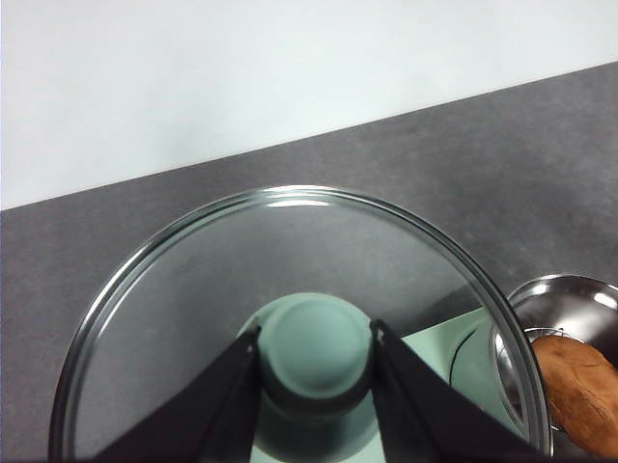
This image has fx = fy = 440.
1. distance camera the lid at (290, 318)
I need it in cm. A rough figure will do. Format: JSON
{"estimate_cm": 11}
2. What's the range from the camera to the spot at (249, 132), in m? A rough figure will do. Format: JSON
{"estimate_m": 0.56}
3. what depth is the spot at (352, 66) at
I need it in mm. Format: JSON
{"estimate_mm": 534}
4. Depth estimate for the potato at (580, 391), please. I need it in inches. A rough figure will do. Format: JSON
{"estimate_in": 12}
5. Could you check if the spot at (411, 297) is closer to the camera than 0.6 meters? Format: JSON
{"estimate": true}
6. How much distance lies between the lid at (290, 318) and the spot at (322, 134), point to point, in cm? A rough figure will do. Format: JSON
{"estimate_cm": 53}
